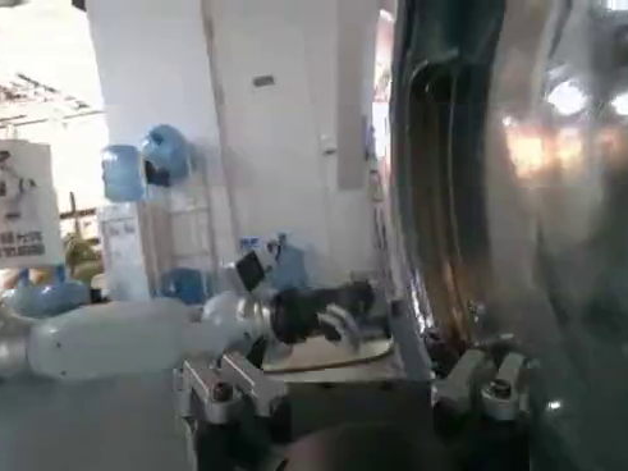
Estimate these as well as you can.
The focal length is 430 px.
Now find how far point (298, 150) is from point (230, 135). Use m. about 0.54 m
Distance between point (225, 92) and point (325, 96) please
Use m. about 0.78 m
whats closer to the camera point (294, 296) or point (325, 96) point (294, 296)
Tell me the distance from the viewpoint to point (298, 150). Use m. about 3.36 m
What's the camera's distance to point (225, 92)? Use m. about 3.34 m
